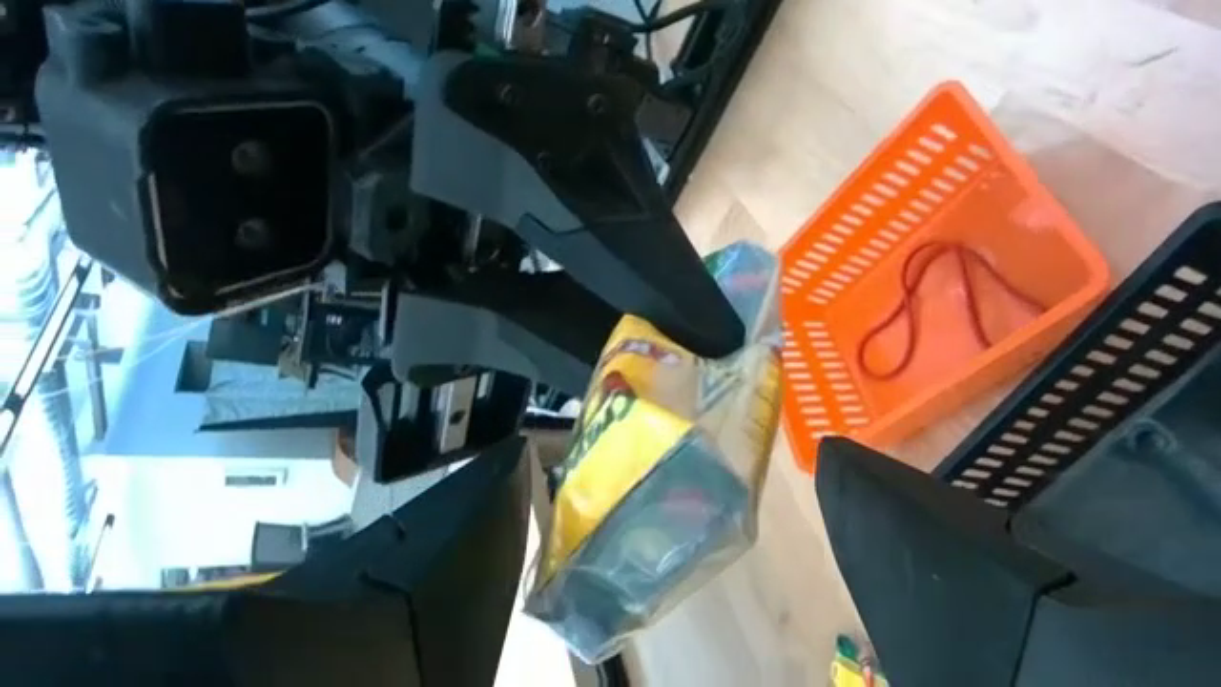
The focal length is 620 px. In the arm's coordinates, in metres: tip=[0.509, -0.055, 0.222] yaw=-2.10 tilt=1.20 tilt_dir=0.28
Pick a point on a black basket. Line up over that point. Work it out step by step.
Black basket: at (1134, 353)
Going straight down, the gripper lands: right of the picture
Gap right in the picture ≈ 0.001 m
Gap up in the picture ≈ 0.050 m
Picture right, in the arm's axes = (cos(yaw), sin(yaw)) = (cos(-2.10), sin(-2.10)) = (-0.505, -0.863)
Picture up, in the arm's axes = (-sin(yaw), cos(yaw)) = (0.863, -0.505)
Move = gap right × picture right + gap up × picture up = 0.001 × (-0.505, -0.863) + 0.050 × (0.863, -0.505) = (0.043, -0.026) m
New position = tip + move = (0.509, -0.055) + (0.043, -0.026) = (0.552, -0.081) m
Length of the move = √(0.043² + (-0.026)²) = 0.050 m
Lined up already (within 0.02 m)? 0.050 ≥ 0.02, so no
